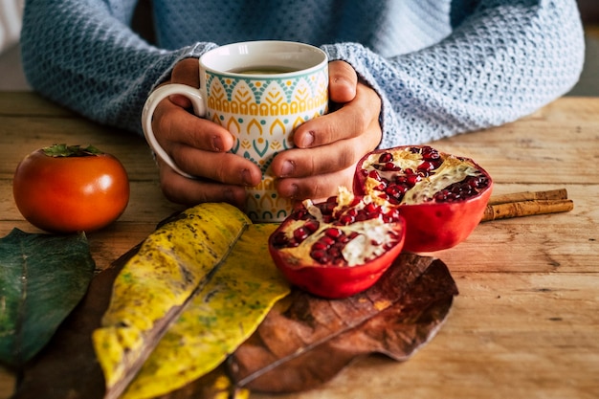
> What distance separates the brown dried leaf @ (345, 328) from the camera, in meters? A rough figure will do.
About 0.53 m
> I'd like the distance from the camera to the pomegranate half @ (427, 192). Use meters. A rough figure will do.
About 0.60 m
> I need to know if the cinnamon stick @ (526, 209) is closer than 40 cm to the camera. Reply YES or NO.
NO
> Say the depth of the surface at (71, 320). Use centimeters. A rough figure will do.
About 54 cm
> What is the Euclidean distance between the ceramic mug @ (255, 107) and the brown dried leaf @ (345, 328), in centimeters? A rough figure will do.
About 15 cm
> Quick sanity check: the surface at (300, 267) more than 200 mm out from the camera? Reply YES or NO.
YES
